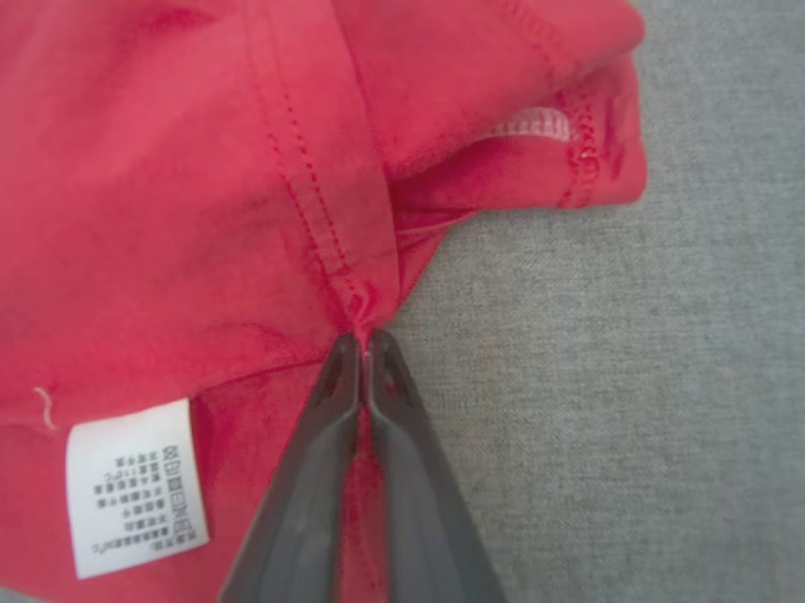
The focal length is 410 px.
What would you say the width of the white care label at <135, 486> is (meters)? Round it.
0.03
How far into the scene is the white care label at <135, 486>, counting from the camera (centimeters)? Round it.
9
